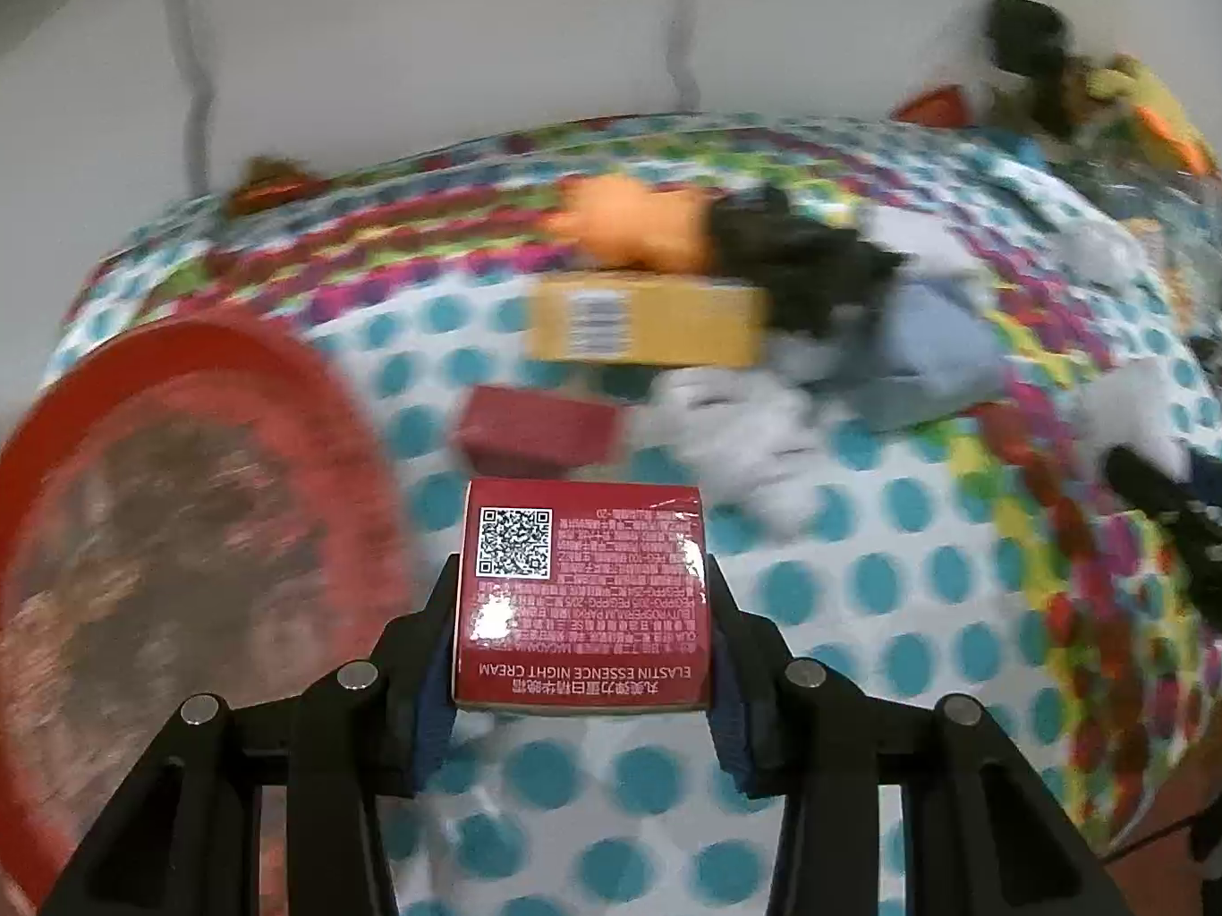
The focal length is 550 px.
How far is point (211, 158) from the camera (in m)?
0.313
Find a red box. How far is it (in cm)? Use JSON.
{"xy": [581, 596], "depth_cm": 9.4}
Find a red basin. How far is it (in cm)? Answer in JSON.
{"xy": [165, 564], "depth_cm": 19.7}
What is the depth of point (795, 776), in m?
0.061
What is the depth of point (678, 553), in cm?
9.8
